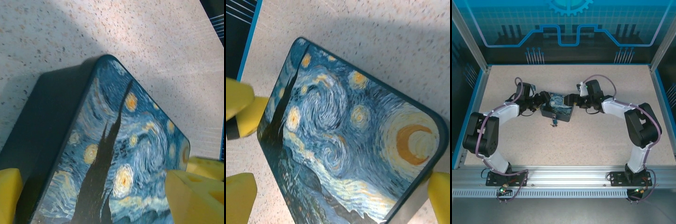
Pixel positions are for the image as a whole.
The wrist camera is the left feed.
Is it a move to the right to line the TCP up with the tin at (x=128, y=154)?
Yes
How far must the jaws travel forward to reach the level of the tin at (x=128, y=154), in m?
About 0.03 m
